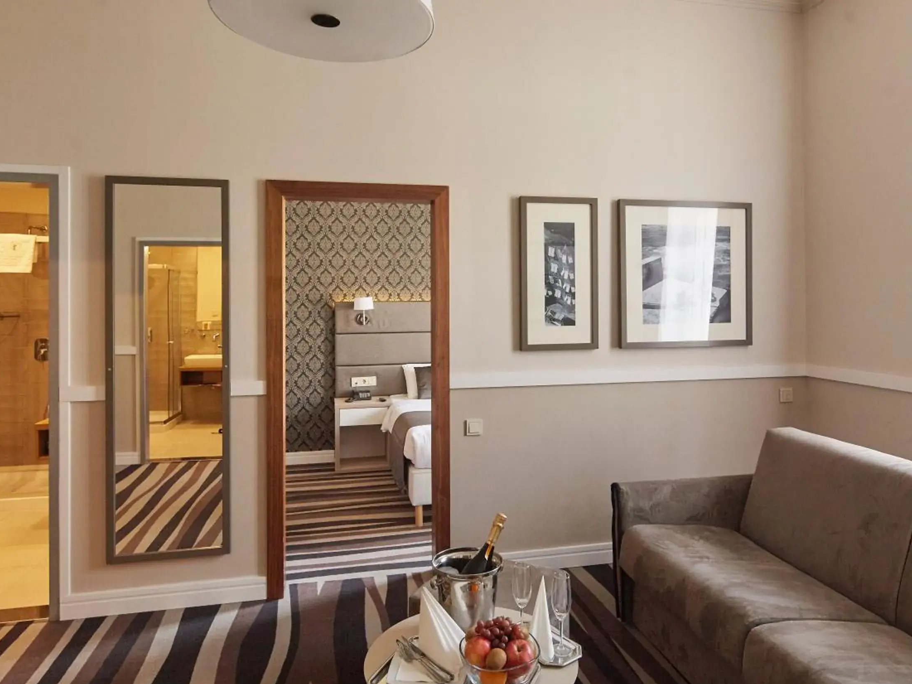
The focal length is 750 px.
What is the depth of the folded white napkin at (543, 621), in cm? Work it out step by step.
Opposite edges: (539, 581), (550, 662)
True size ≈ 23.3 cm
Apparent size = √((550 - 539)² + (662 - 581)²) = 82 px
Distance from the camera = focal length × true size / apparent size = 750 × 23.3 / 82 = 213.1 cm
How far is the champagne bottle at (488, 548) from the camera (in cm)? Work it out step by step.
Opposite edges: (505, 514), (468, 574)
True size ≈ 22.0 cm
Apparent size = √((505 - 468)² + (574 - 514)²) = 70 px
Distance from the camera = focal length × true size / apparent size = 750 × 22.0 / 70 = 235.7 cm
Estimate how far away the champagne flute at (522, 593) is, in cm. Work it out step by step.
Opposite edges: (527, 563), (521, 618)
True size ≈ 17.7 cm
Apparent size = √((527 - 521)² + (618 - 563)²) = 55 px
Distance from the camera = focal length × true size / apparent size = 750 × 17.7 / 55 = 241.4 cm
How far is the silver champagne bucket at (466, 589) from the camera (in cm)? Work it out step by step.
Opposite edges: (466, 547), (466, 632)
True size ≈ 25.0 cm
Apparent size = 632 - 547 = 85 px
Distance from the camera = focal length × true size / apparent size = 750 × 25.0 / 85 = 220.6 cm
